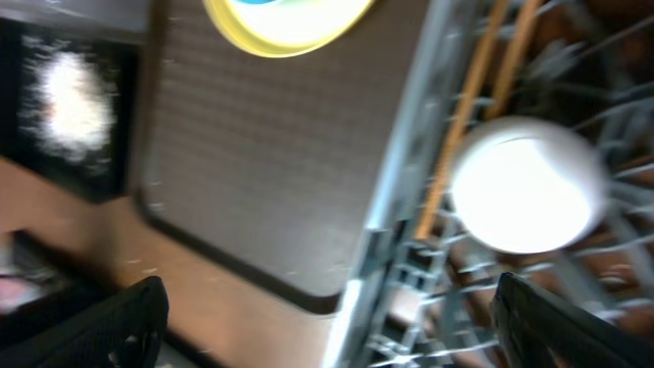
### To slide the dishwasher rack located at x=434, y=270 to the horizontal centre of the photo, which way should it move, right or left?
Left.

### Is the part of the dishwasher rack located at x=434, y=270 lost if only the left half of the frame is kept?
Yes.

